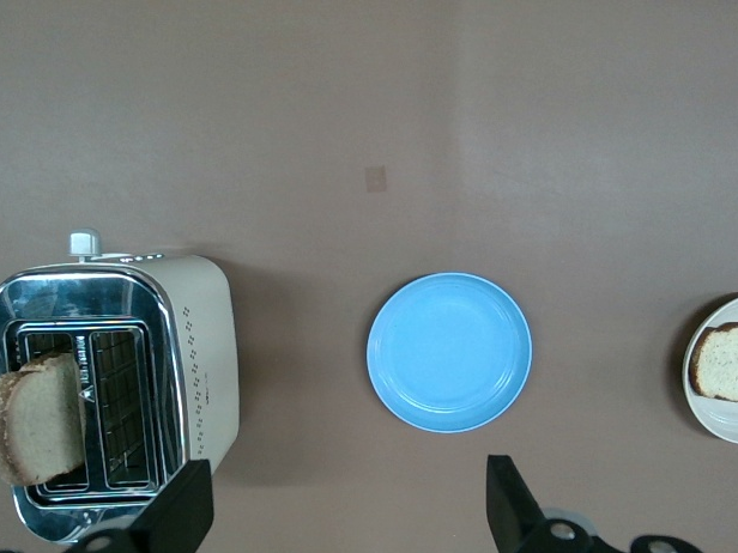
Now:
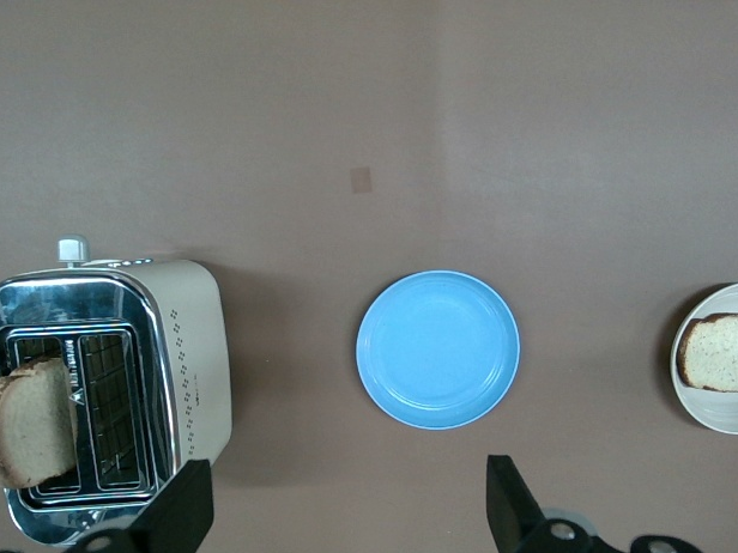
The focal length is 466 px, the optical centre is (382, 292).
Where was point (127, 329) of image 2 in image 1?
[139, 326]
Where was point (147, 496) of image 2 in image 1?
[153, 495]
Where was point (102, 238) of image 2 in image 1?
[112, 232]
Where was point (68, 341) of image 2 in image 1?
[80, 337]
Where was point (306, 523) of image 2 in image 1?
[310, 524]
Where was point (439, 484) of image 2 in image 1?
[445, 487]
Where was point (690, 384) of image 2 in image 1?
[702, 393]
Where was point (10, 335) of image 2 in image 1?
[20, 330]
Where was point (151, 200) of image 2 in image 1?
[162, 194]
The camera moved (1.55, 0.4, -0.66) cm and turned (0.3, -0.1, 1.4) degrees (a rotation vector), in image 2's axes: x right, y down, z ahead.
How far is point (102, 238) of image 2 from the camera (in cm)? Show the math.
Same point in image 1: (112, 232)
Lens distortion: small
With the camera's turn undone = (112, 232) rotated by (-0.3, 0.1, -1.4) degrees = (112, 241)
Parallax in x = 112 - 102 = 10 px
Pixels from centre = 112 - 382 = -270 px
Depth = (focal length * move right - pixels from centre * move ahead) / parallax = (466 * 1.55 - (-270) * (-0.66)) / 10 = (722.3 - 178.2) / 10 = 544.1 / 10 = 54.4 cm
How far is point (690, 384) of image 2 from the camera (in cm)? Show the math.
Same point in image 1: (702, 393)
Lens distortion: small
With the camera's turn undone = (702, 393) rotated by (-0.3, 0.1, -1.4) degrees = (706, 388)
Parallax in x = 706 - 690 = 16 px
Pixels from centre = 706 - 382 = 324 px
Depth = (focal length * move right - pixels from centre * move ahead) / parallax = (466 * 1.55 - 324 * (-0.66)) / 16 = (722.3 - (-213.84)) / 16 = 936.14 / 16 = 58.5 cm
